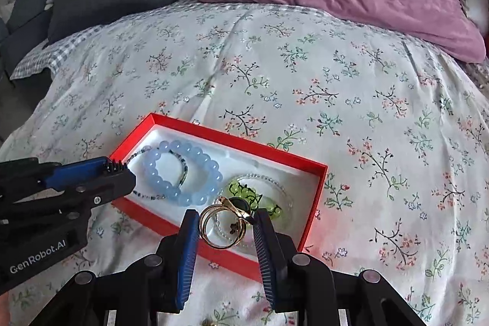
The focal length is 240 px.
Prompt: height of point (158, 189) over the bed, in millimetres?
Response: 35 mm

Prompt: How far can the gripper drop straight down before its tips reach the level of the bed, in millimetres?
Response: 73 mm

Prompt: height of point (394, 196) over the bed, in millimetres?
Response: 0 mm

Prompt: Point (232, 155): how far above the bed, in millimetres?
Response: 32 mm

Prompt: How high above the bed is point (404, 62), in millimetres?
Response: 30 mm

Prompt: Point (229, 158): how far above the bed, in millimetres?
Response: 31 mm

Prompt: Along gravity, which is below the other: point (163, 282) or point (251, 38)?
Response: point (251, 38)

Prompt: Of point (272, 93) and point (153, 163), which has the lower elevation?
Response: point (272, 93)

